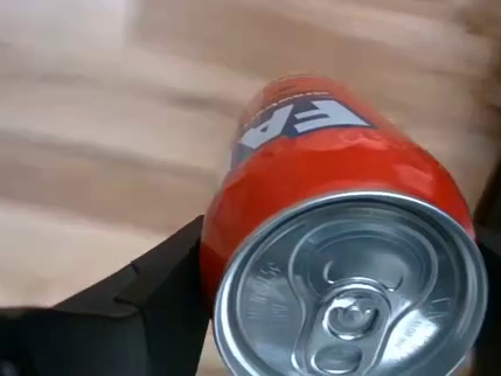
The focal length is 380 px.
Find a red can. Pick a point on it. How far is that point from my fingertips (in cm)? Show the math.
Where the fingertips would meet: pixel (341, 231), depth ≈ 10.9 cm
Red can: pixel (339, 190), depth ≈ 6.7 cm
Ahead = object depth - fingertip depth = 6.7 - 10.9 = -4.2 cm
Right of the fingertips ≈ -0.4 cm
Down from the fingertips ≈ -1.4 cm
Total distance = √(ahead² + right² + down²) = √((-4.2)² + (-0.4)² + (-1.4)²) = 4.4 cm
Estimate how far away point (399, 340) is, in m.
0.081
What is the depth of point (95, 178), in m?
0.190
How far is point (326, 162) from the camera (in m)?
0.073
